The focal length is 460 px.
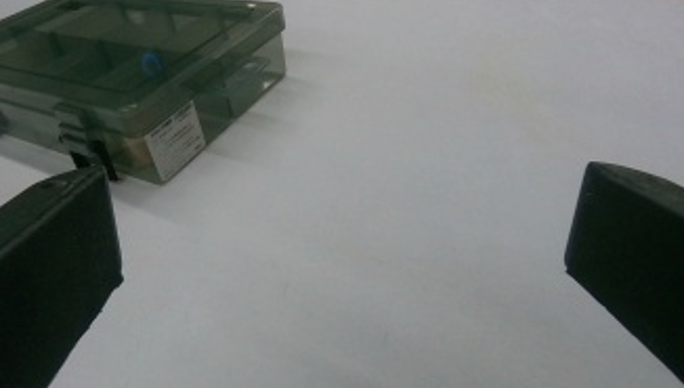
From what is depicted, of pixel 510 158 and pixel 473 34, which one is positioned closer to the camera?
pixel 510 158

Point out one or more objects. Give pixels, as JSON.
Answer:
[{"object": "box", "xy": [105, 72]}]

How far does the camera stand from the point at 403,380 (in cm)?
14.5

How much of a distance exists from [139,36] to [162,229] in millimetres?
153

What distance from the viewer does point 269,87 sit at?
0.289 m

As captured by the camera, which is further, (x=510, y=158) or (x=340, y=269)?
(x=510, y=158)

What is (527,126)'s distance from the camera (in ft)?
0.795

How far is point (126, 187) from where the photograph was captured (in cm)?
22.7

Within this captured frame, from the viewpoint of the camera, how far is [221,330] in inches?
6.39

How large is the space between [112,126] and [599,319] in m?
0.210

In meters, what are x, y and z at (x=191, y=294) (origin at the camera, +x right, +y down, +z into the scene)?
(-0.059, 0.039, 0.175)

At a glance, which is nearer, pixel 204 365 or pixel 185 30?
pixel 204 365

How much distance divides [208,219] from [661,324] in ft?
0.567

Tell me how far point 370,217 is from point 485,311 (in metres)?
0.062

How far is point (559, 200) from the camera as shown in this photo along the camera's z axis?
0.201 meters

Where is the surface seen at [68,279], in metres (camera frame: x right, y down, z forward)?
(-0.043, 0.014, 0.068)

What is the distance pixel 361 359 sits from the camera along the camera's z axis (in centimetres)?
15.1

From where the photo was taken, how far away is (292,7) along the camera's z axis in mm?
402
